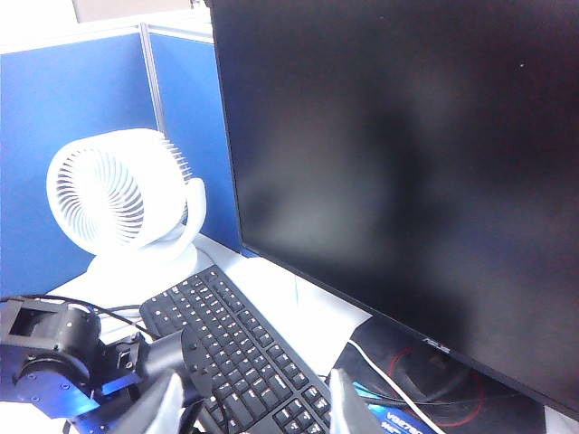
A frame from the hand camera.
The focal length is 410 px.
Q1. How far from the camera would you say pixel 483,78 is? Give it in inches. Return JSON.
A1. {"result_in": 12.0}

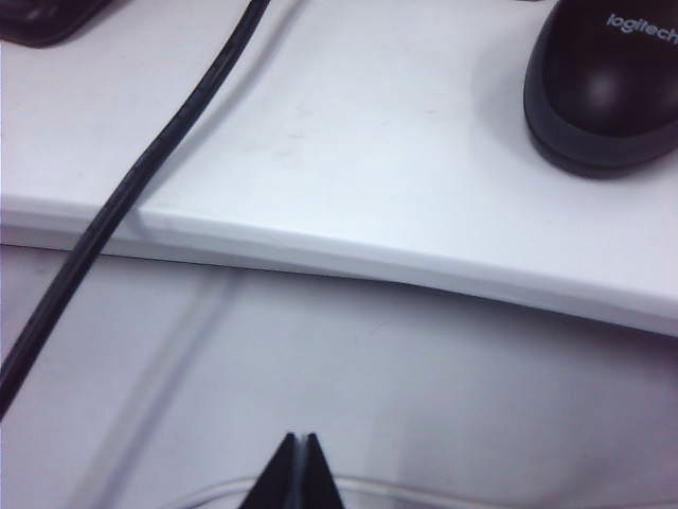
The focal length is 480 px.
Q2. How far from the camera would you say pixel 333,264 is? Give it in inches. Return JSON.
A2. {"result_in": 5.7}

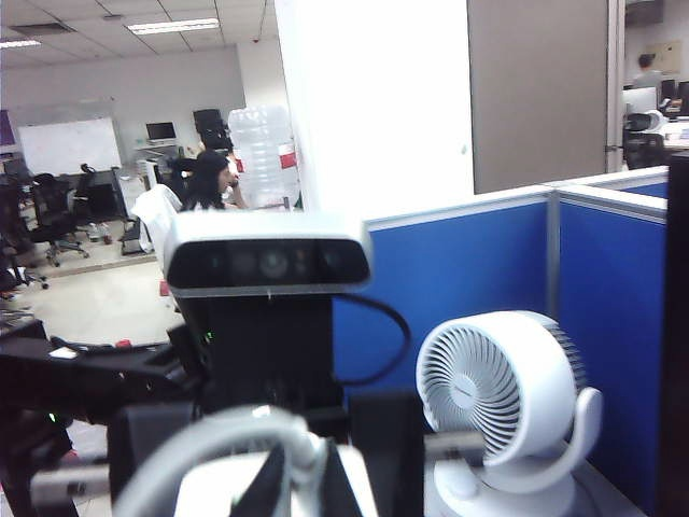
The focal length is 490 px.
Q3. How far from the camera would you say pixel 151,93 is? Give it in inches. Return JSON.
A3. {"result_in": 194.8}

